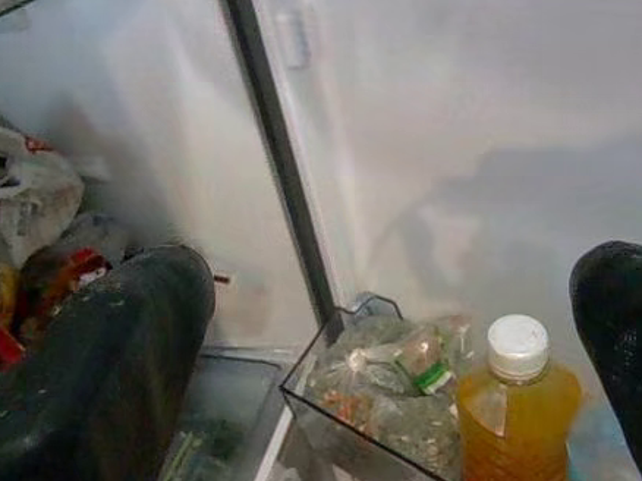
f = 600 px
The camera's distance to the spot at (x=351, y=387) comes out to 46.8 cm.
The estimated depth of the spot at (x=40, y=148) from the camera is 47.6 cm.
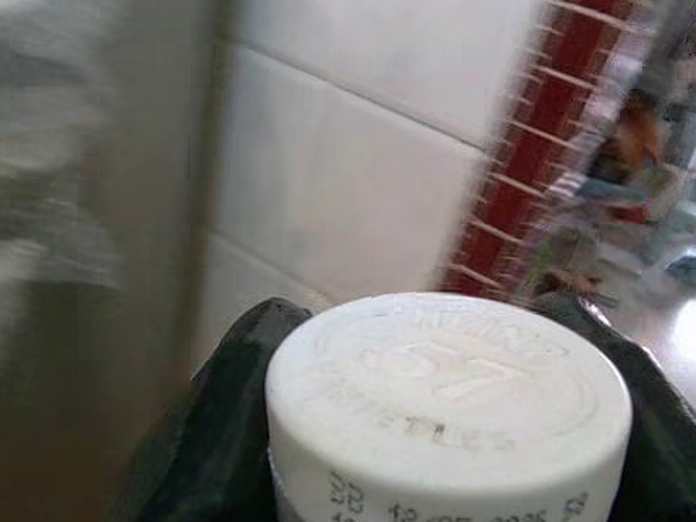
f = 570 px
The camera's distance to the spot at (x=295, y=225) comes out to 65.5 cm.
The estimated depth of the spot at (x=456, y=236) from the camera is 56.5 cm.
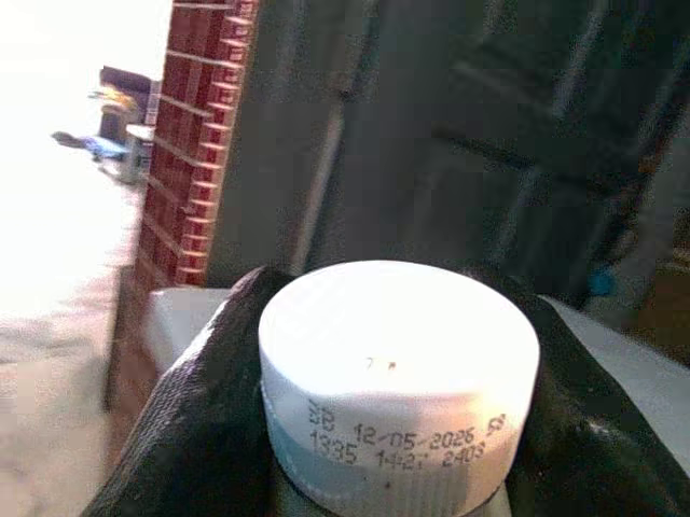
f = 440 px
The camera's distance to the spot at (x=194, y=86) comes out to 43.9 cm.
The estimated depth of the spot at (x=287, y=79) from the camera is 41.8 cm.
